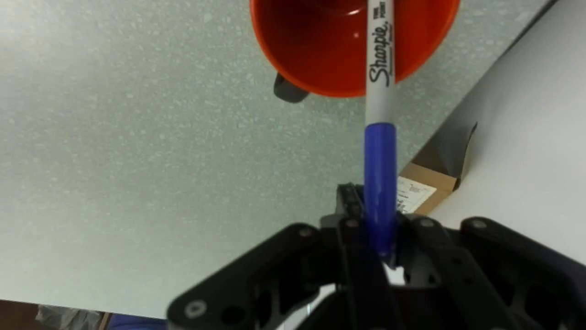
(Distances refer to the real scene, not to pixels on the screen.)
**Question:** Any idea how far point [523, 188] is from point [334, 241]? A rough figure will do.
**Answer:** Roughly 46 cm

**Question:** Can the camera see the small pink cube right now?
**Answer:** No

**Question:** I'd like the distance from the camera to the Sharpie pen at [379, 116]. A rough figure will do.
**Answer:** Roughly 14 cm

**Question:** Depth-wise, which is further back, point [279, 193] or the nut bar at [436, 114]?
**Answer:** Can't see any nut bar

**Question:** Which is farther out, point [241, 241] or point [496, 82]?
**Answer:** Point [496, 82]

